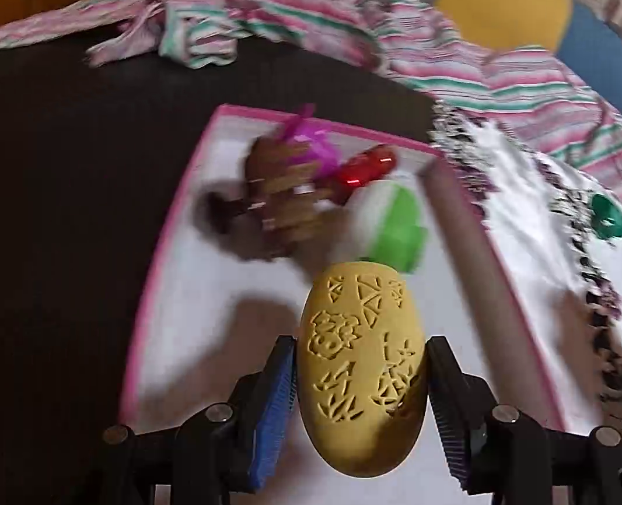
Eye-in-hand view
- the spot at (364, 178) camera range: 23.8cm
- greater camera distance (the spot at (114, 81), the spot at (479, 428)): the spot at (114, 81)
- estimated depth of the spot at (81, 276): 16.6cm
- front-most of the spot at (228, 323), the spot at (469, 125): the spot at (228, 323)
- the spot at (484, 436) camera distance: 6.5cm
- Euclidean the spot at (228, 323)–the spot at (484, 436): 13.0cm
